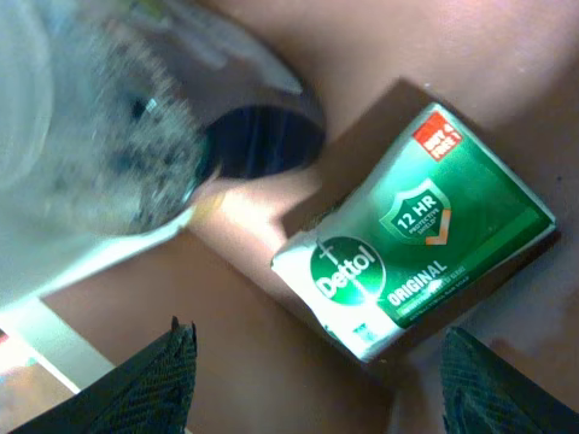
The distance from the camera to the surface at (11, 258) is 3.5 in.
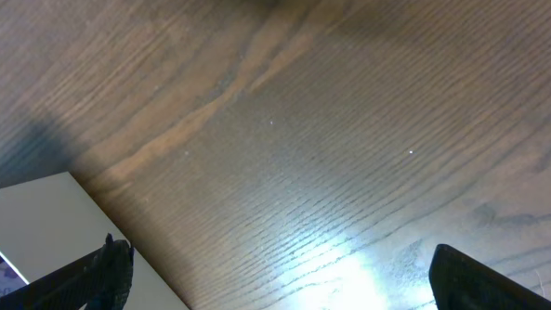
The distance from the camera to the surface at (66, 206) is 10.1 in.
